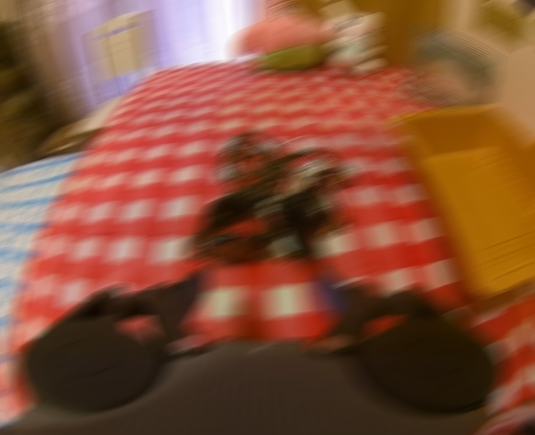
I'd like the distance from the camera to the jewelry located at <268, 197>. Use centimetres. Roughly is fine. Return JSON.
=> {"answer_cm": 27}
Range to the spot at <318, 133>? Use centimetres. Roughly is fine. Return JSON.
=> {"answer_cm": 35}
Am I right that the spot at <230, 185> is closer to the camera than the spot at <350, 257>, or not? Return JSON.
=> {"answer": false}
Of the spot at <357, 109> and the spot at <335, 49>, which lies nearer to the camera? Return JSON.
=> {"answer": "spot at <357, 109>"}
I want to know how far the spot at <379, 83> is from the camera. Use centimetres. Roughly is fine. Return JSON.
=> {"answer_cm": 48}
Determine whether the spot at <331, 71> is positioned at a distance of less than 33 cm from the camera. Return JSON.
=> {"answer": false}
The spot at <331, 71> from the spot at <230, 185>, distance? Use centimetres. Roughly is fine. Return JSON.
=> {"answer_cm": 43}
